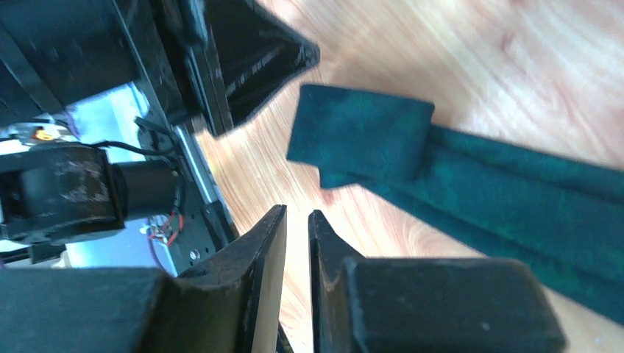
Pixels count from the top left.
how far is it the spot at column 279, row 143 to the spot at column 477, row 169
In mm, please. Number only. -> 152
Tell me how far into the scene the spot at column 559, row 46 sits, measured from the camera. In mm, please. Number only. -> 142
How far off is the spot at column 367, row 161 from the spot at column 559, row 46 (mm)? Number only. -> 101
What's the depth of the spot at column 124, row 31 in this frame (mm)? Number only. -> 114
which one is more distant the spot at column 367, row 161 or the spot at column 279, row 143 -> spot at column 279, row 143
